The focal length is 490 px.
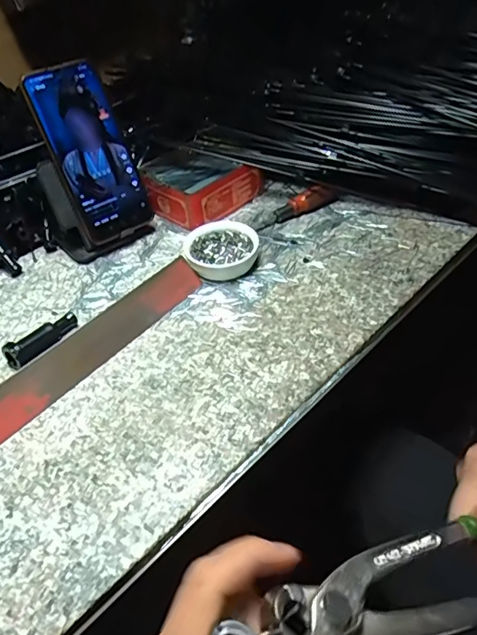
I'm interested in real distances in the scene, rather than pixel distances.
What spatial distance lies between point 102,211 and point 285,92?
0.25 m

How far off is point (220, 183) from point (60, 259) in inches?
7.62

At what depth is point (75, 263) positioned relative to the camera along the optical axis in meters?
0.52

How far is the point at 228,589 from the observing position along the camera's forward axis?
0.597 feet

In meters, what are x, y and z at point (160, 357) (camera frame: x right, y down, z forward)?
(-0.066, 0.034, 0.412)

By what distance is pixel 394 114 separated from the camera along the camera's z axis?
511 mm

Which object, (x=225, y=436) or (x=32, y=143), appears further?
(x=32, y=143)

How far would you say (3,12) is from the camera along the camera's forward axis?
64.6cm

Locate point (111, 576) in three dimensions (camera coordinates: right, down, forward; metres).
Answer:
(-0.075, 0.152, 0.287)

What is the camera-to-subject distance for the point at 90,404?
0.38 metres

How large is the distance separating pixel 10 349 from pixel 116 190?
0.668 ft

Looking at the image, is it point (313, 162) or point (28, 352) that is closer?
point (28, 352)

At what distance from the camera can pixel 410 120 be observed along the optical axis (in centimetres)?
50.4

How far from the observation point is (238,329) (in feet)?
1.41

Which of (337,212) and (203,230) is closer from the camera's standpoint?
(203,230)

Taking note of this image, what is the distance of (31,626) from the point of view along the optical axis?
27.0cm

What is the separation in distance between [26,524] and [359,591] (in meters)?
0.22

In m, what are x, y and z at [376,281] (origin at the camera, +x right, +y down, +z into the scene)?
(0.131, -0.034, 0.462)

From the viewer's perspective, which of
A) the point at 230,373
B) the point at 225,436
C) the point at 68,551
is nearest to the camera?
the point at 68,551

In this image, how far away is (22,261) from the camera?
0.54 metres

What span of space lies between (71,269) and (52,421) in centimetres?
19.5

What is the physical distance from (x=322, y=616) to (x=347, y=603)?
0.46 inches

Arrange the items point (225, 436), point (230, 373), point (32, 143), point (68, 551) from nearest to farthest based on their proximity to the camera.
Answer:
point (68, 551)
point (225, 436)
point (230, 373)
point (32, 143)
